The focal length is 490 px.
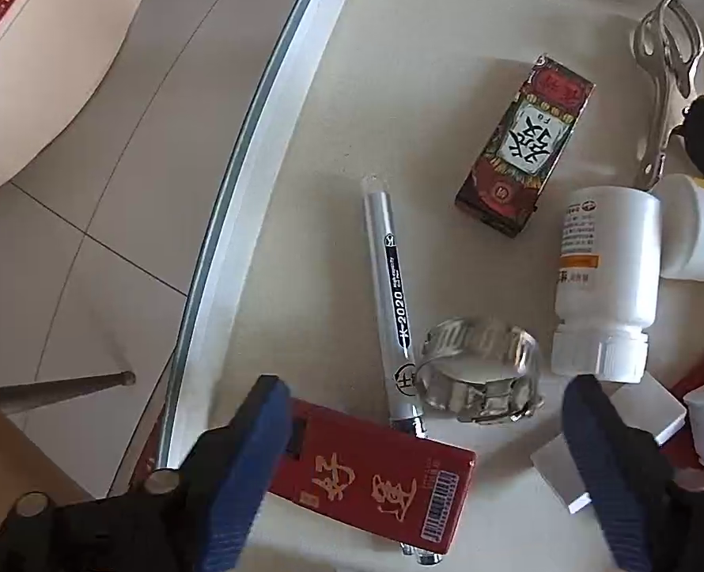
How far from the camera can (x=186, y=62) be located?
792 millimetres

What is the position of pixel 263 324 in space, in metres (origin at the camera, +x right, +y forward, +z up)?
(-0.031, 0.167, -0.013)

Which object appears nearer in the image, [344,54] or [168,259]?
[344,54]

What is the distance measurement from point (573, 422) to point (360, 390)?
0.079 meters

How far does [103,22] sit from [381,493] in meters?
0.871

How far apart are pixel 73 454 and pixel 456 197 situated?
0.919 metres

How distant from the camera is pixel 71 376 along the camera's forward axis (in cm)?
78.6

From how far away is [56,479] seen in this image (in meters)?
0.343

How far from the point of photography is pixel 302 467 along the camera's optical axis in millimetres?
145

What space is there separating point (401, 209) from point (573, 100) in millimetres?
72

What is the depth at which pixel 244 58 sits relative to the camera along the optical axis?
2.552ft

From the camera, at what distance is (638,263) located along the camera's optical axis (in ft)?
0.396

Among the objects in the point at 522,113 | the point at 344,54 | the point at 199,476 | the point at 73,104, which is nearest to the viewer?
the point at 199,476

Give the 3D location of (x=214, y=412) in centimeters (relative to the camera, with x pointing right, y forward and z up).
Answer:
(-5.0, 16.5, -4.5)

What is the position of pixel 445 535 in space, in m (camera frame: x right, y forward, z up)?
(0.025, 0.129, -0.074)

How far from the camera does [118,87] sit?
0.807 metres

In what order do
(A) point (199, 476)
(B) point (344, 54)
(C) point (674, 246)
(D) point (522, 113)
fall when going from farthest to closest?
1. (B) point (344, 54)
2. (D) point (522, 113)
3. (C) point (674, 246)
4. (A) point (199, 476)

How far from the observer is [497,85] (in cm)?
16.3

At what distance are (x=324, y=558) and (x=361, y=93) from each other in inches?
6.68

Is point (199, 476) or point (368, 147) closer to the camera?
point (199, 476)

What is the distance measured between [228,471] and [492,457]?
103mm

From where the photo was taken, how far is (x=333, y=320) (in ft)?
0.536
